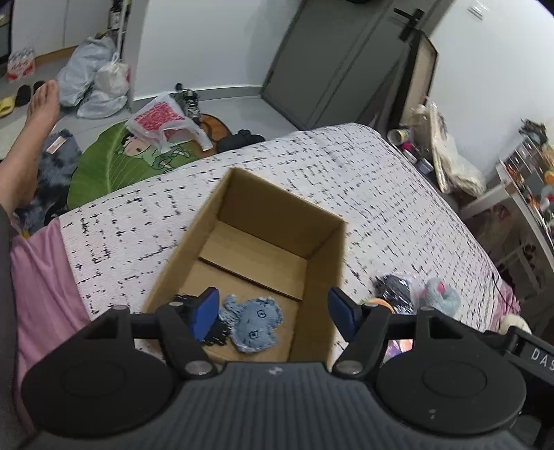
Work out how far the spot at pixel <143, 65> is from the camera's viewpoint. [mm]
903 millimeters.

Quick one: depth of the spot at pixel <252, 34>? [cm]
113 centimeters.

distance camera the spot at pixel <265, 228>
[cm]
33 centimeters.

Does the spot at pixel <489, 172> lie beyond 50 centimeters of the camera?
Yes.

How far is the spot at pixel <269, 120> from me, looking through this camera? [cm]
146 centimeters.

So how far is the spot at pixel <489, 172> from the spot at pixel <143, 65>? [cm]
167 centimeters.

